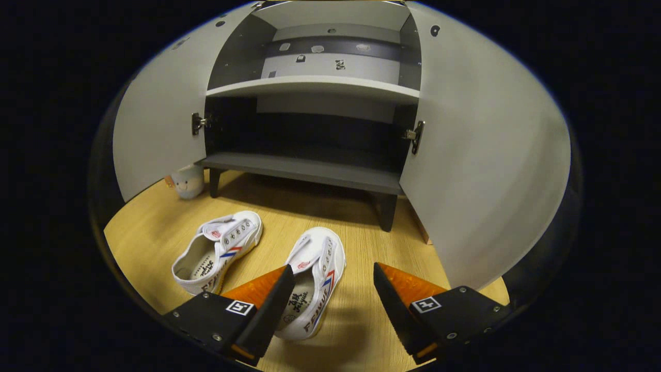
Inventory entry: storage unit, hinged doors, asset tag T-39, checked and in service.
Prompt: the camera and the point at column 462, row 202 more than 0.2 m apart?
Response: nope

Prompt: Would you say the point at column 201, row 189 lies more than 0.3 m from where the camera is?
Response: yep

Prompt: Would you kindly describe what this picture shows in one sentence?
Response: A gripper with orange and black fingers reaches toward a pair of white shoes on a wood-look surface, in front of a cabinet with its doors open.

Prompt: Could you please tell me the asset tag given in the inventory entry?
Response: The asset tag is T-39.

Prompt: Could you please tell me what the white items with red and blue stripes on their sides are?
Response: They are a pair of white sneakers.

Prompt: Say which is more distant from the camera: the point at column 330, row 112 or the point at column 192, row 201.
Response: point at column 330, row 112

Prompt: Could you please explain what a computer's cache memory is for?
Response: Cache memory keeps frequently used data close to the processor so that it can be accessed more quickly.

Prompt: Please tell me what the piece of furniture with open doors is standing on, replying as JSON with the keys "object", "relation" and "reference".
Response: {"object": "cabinet", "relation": "on", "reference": "wood-look surface"}

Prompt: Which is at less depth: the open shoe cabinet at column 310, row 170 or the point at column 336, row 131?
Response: open shoe cabinet at column 310, row 170

